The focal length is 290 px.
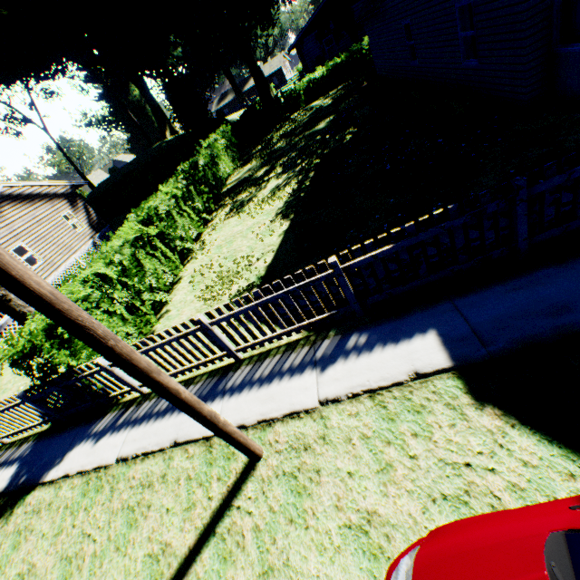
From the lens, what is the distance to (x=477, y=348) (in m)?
3.58

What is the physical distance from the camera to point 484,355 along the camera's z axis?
3482mm

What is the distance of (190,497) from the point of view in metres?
3.99

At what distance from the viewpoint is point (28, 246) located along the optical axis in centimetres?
1858

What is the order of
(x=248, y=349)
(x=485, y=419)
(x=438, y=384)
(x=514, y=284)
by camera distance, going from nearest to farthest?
(x=485, y=419), (x=438, y=384), (x=514, y=284), (x=248, y=349)

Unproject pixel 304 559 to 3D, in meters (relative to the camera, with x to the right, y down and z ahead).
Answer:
(0.14, 2.70, 2.91)

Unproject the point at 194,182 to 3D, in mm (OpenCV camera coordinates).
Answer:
(-4657, -5231, 14125)

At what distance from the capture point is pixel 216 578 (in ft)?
10.3

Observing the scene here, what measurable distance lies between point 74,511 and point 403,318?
6.23m

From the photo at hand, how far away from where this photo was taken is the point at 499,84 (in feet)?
26.1

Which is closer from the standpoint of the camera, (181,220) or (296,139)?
(181,220)

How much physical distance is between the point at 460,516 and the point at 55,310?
12.6 feet

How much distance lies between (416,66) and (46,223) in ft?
79.8

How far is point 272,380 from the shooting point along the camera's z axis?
4809mm

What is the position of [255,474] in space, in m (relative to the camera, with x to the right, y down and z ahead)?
(-0.46, 2.41, 3.78)

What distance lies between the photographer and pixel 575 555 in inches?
58.7

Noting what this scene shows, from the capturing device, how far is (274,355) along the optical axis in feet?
17.1

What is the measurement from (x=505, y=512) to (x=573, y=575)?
15.6 inches

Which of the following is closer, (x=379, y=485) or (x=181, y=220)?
(x=379, y=485)

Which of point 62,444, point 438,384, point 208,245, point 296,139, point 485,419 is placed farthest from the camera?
point 296,139

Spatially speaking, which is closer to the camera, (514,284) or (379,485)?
(379,485)

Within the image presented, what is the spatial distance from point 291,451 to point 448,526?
82.4 inches

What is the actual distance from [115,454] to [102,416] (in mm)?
1442
